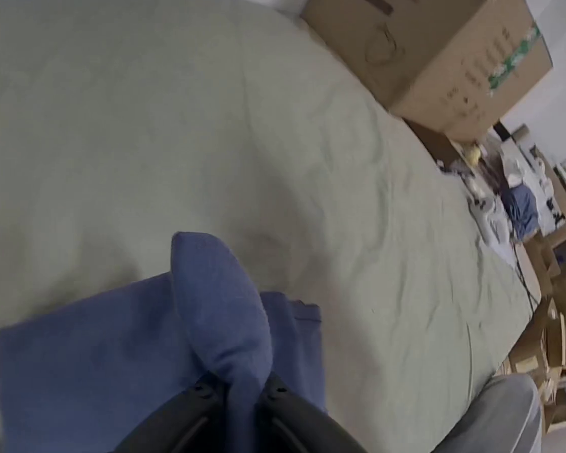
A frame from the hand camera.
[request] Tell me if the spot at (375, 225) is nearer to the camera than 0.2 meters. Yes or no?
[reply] No.
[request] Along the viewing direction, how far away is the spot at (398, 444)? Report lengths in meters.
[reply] About 0.236 meters.
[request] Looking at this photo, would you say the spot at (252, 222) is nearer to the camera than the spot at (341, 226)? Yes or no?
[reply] Yes.
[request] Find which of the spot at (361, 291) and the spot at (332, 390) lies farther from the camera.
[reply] It's the spot at (361, 291).
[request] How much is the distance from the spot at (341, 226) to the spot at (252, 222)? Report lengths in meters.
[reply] 0.116 meters or so.
